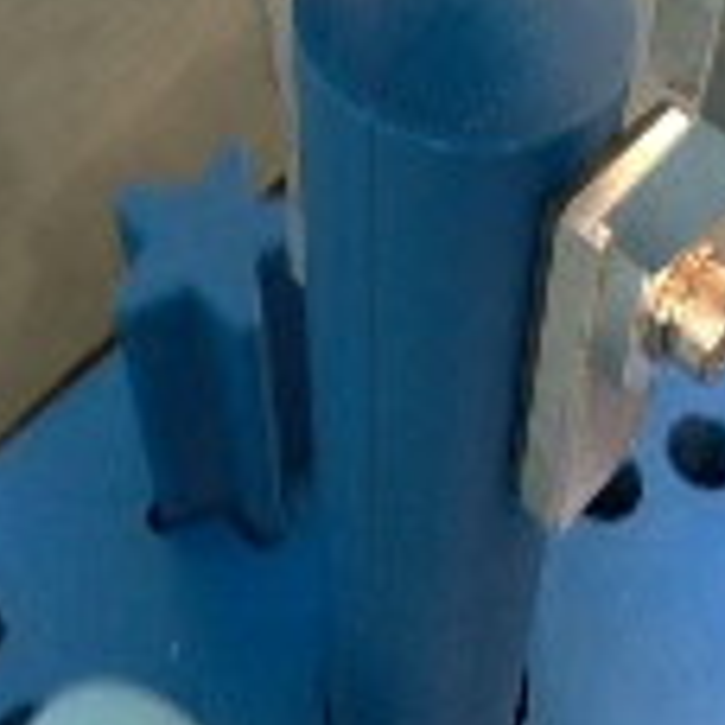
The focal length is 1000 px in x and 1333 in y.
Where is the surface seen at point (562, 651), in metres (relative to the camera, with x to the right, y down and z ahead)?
(0.043, 0.047, 0.209)

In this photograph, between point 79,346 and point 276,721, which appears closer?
point 276,721

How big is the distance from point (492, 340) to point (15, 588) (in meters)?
0.14

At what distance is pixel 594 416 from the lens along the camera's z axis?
0.13 m

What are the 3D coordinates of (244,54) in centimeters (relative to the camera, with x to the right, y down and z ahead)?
(-4.1, -8.0, 36.4)

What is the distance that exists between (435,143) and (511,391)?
0.03 meters

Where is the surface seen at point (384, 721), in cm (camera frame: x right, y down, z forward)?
(0.4, 4.9, 17.7)

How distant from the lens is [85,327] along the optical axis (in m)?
0.33

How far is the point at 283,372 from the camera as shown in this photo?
21.9 centimetres

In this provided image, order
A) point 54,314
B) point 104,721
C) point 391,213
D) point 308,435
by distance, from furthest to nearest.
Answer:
1. point 54,314
2. point 308,435
3. point 104,721
4. point 391,213

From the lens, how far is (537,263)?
0.412 ft

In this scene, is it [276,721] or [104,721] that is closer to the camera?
[104,721]

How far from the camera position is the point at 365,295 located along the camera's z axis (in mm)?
130

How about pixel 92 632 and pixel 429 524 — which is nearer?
pixel 429 524

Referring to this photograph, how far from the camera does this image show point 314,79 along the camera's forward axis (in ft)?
0.39

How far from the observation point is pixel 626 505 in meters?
0.24

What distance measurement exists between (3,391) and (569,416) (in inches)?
8.83

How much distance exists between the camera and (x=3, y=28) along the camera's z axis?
12.47 inches

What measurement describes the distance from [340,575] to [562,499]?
4.4 centimetres

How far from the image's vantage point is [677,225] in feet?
0.36

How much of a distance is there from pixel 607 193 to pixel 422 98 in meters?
0.02

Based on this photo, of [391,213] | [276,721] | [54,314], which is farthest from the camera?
[54,314]

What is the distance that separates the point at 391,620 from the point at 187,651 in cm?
6.9
